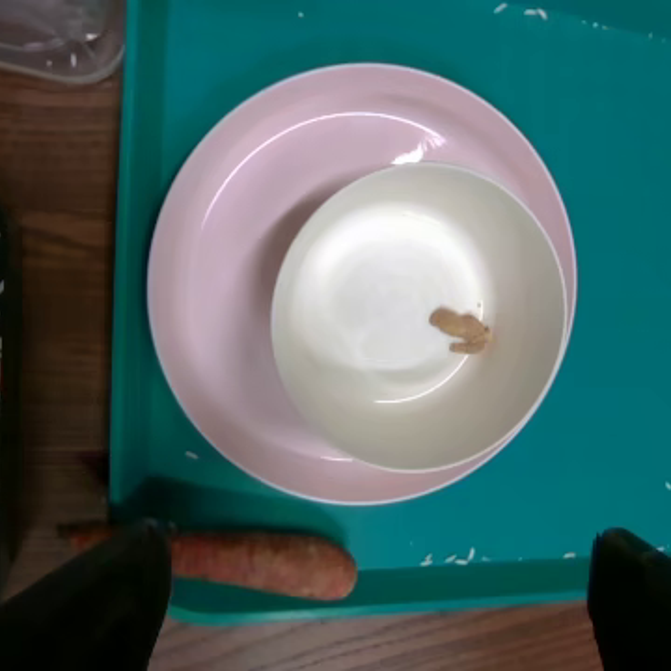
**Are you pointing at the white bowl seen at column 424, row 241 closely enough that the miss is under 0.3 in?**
Nope

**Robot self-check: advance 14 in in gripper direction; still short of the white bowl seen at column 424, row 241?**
Nope

